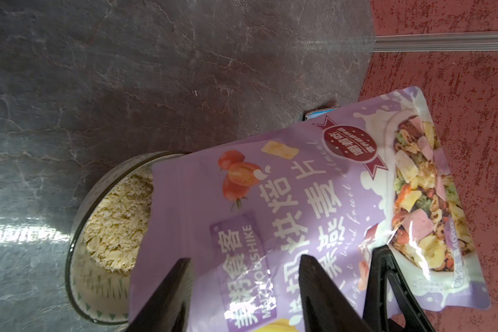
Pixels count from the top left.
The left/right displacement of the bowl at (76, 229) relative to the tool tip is 9 cm to the left.
